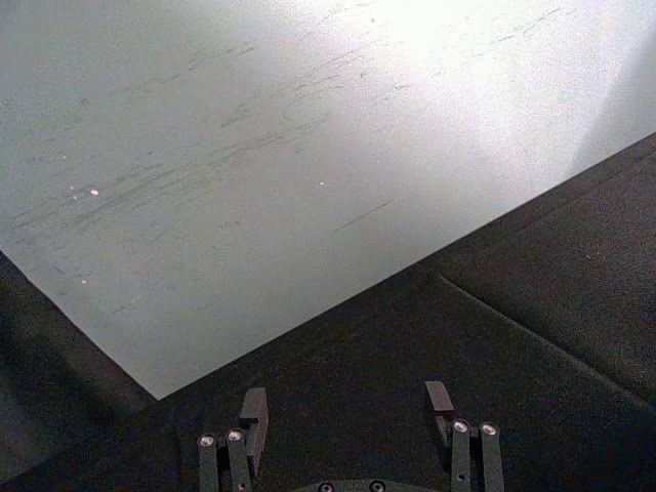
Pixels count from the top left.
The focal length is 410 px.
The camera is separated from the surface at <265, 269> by 0.711 metres.
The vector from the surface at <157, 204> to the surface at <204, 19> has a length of 0.277 metres.
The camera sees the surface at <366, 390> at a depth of 0.318 metres.
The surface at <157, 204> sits 0.620 metres from the camera.
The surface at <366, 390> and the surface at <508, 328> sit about 0.124 metres from each other.
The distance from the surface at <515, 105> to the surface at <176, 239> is 0.674 metres.
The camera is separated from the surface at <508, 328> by 0.321 metres.
